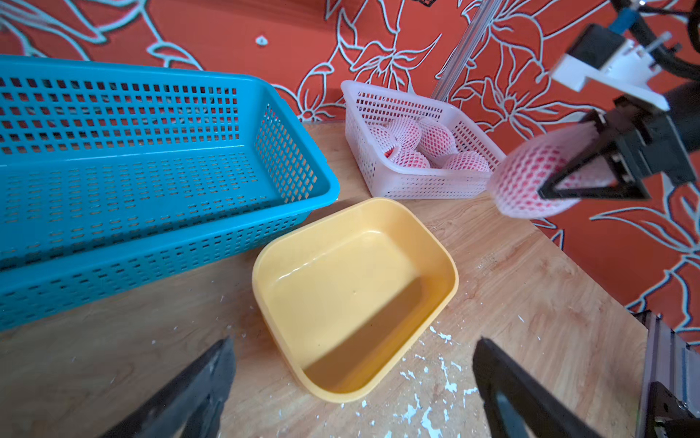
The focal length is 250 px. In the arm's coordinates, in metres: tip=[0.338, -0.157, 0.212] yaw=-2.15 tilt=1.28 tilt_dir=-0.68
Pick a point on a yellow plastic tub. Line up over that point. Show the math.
Yellow plastic tub: pixel (356, 280)
Where the gripper would land: (289, 424)
Gap right in the image ~ 0.063 m
Gap up in the image ~ 0.147 m
Image right, in the arm's axes = (cos(yaw), sin(yaw)) = (cos(-2.15), sin(-2.15)) = (-0.547, -0.837)
Image up, in the arm's axes = (-sin(yaw), cos(yaw)) = (0.837, -0.547)
Move = gap right * image right + gap up * image up = 0.063 * (-0.547, -0.837) + 0.147 * (0.837, -0.547) = (0.089, -0.133) m
New position = tip + move = (0.338, -0.157) + (0.089, -0.133) = (0.427, -0.290) m
Length of the move = sqrt(0.089**2 + (-0.133)**2) = 0.160 m
Lined up to begin with (within 0.02 m)? 0.160 >= 0.02, so no
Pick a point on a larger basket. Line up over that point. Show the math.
Larger basket: pixel (159, 168)
Where the gripper would land: (289, 424)
Gap right in the image ~ -0.232 m
Gap up in the image ~ 0.254 m
Image right, in the arm's axes = (cos(yaw), sin(yaw)) = (cos(-2.15), sin(-2.15)) = (-0.547, -0.837)
Image up, in the arm's axes = (-sin(yaw), cos(yaw)) = (0.837, -0.547)
Move = gap right * image right + gap up * image up = -0.232 * (-0.547, -0.837) + 0.254 * (0.837, -0.547) = (0.340, 0.055) m
New position = tip + move = (0.338, -0.157) + (0.340, 0.055) = (0.678, -0.102) m
Length of the move = sqrt(0.340**2 + 0.055**2) = 0.344 m
Lined up to begin with (within 0.02 m)? 0.344 >= 0.02, so no
